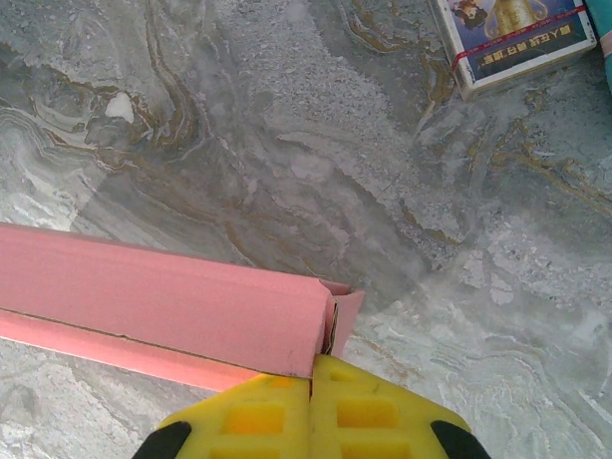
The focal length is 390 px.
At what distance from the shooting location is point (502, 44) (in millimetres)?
190

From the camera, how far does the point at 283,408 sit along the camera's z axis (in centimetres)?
6.9

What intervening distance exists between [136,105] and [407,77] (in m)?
0.17

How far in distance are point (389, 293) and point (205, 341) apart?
151 mm

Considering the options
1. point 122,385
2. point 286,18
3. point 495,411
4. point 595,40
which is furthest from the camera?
point 122,385

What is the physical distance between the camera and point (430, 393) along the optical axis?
217 millimetres

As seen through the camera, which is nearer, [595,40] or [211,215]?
[595,40]

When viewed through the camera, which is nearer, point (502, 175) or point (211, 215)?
point (502, 175)

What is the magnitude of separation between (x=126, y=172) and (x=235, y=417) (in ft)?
0.73

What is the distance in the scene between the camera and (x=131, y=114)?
0.25 metres

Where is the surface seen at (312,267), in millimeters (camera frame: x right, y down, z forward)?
(4, 23, 229)

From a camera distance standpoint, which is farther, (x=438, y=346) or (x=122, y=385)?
(x=122, y=385)

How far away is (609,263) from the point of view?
0.20 metres

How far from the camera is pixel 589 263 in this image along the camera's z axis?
0.656 ft

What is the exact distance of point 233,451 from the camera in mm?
58

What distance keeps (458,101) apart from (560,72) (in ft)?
0.17

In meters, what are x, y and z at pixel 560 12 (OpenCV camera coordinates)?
(0.122, -0.104, 0.185)

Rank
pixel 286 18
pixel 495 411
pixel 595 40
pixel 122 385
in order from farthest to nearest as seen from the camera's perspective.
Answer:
pixel 122 385
pixel 286 18
pixel 495 411
pixel 595 40

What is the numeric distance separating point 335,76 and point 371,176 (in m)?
0.06

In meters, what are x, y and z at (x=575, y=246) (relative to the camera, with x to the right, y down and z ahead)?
(0.141, 0.009, 0.201)

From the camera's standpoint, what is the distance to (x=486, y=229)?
210mm

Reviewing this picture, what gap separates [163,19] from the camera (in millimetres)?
246

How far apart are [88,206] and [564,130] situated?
0.948 feet
